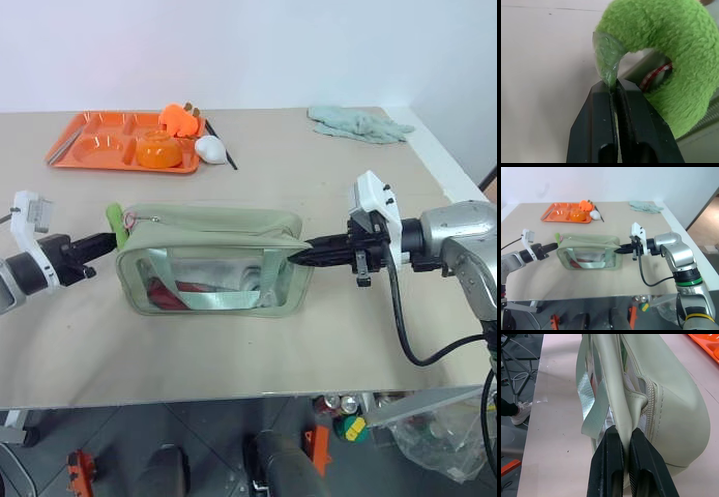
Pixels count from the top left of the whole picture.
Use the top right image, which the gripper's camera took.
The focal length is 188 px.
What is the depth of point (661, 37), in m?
0.08
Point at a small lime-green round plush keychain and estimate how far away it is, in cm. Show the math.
Pixel: (671, 47)
Edges: (607, 7), (714, 91)
Apparent span = sqrt((714 - 607)^2 + (91 - 7)^2) = 136 px
Real span: about 5.8 cm
Distance from the camera = focal length * real span / apparent span = 188 * 5.8 / 136 = 8.0 cm
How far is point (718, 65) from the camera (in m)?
0.07
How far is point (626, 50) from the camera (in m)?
0.08
